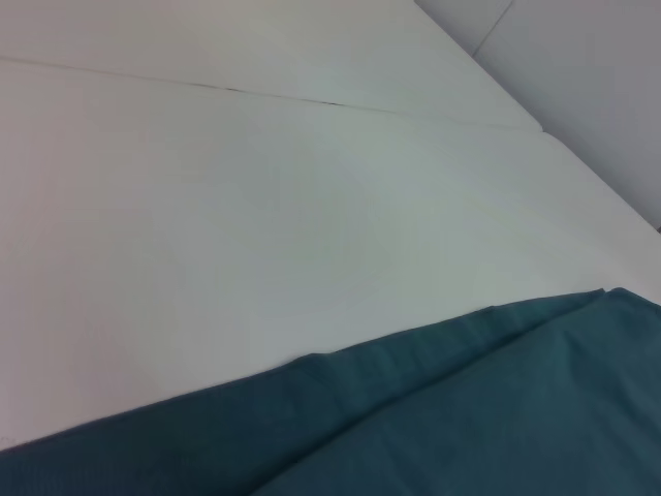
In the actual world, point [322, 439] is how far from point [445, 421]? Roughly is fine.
approx. 7 cm
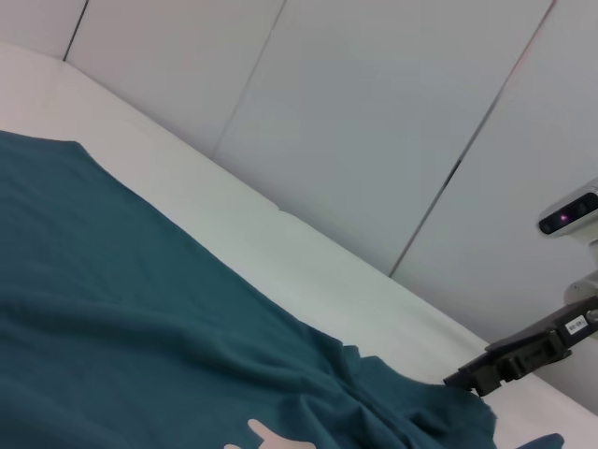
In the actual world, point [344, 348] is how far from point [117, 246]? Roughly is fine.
approx. 21 cm
